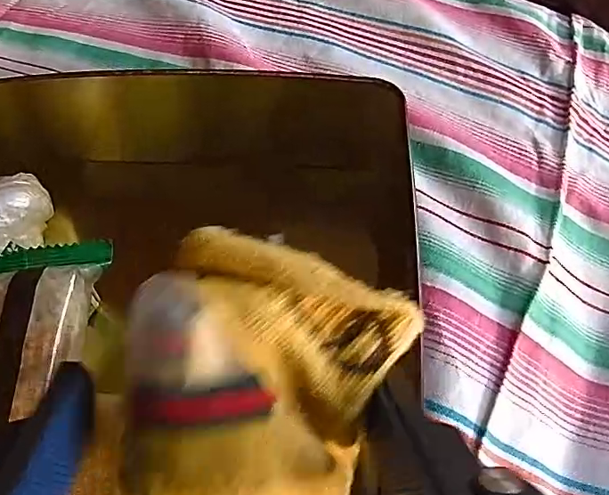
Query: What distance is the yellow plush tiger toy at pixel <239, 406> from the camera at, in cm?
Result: 10.1
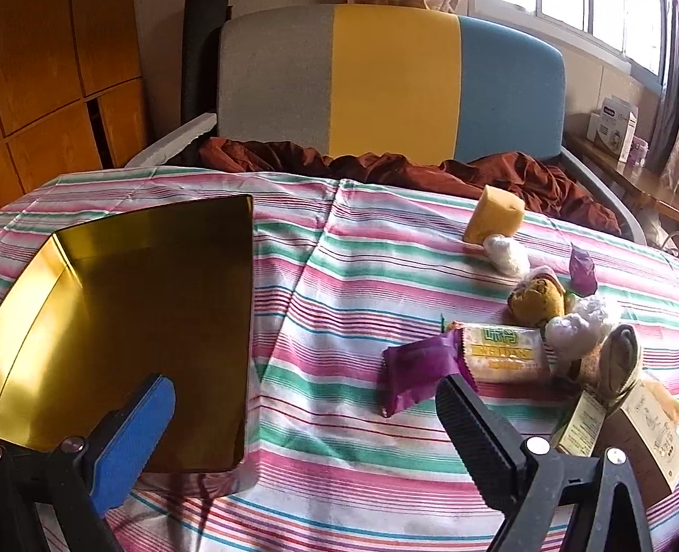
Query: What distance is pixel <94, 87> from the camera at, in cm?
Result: 80.1
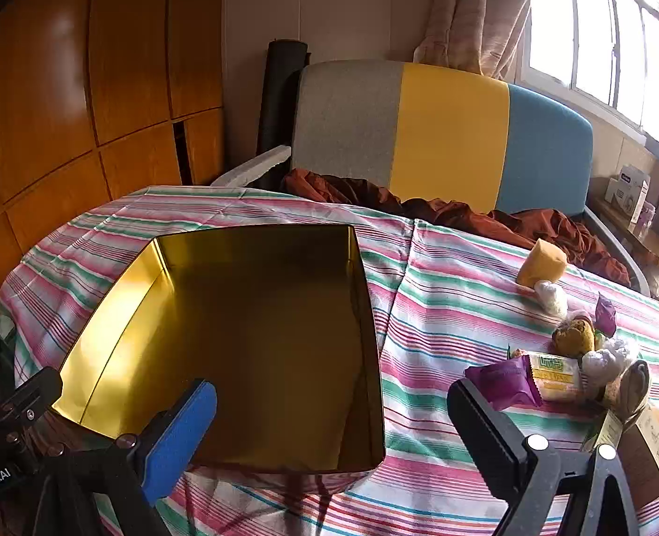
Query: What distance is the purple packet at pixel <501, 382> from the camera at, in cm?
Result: 19.0
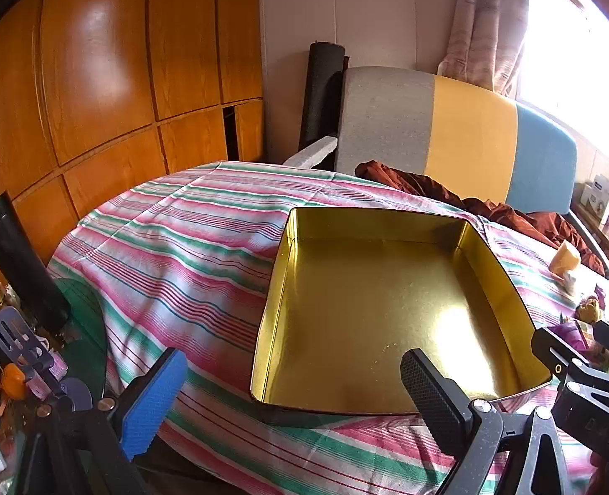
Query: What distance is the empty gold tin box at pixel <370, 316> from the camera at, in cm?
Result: 26.5
